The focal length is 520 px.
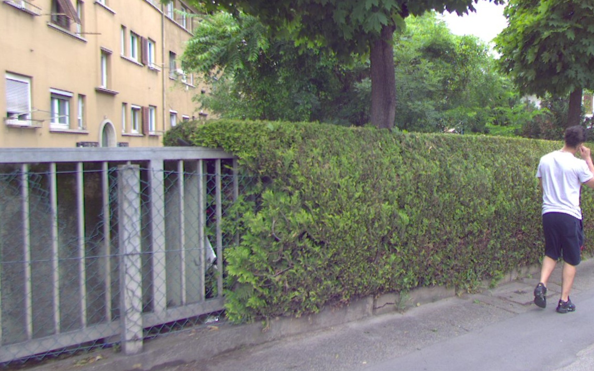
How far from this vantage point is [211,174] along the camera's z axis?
144 inches

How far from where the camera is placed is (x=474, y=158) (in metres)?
5.15

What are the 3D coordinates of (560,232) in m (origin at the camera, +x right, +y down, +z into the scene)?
(2.53, 0.44, 4.76)

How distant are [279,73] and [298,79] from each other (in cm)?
48

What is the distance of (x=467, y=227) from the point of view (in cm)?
505

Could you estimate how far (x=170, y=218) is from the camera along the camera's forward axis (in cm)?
356

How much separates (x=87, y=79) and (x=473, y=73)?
12.7 meters

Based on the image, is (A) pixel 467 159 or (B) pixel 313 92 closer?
(A) pixel 467 159

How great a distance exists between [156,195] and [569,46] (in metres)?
5.83

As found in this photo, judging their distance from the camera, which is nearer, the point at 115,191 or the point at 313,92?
the point at 115,191

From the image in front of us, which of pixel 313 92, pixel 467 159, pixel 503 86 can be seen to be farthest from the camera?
pixel 313 92

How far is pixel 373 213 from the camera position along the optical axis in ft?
13.8

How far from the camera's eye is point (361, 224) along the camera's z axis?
4.10 metres

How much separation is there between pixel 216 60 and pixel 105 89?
25.2ft

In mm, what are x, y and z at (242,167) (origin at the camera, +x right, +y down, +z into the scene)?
(-379, -123, 3742)

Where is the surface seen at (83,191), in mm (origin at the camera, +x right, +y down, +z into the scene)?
(-1224, 30, 3155)

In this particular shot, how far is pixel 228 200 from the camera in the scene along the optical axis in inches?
148

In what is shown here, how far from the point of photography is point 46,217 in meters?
3.13

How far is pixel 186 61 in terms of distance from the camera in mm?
12865

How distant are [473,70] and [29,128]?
11.7 metres

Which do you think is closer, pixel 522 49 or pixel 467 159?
pixel 467 159

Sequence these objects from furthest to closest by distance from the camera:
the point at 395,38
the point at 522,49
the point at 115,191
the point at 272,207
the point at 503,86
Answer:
the point at 503,86, the point at 522,49, the point at 395,38, the point at 272,207, the point at 115,191

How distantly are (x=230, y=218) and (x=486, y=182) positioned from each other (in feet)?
9.13
